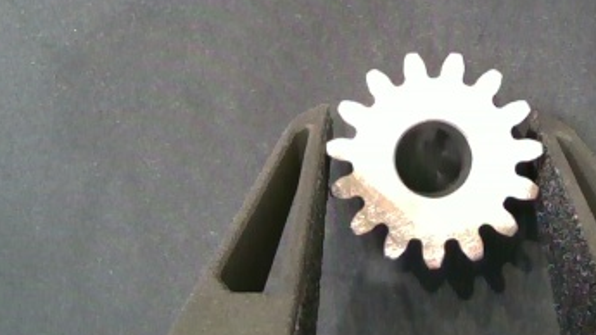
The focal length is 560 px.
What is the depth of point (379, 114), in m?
0.108
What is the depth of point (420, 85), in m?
0.108
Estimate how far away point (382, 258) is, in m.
0.136
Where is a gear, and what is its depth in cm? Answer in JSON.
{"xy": [434, 152], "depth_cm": 13.1}
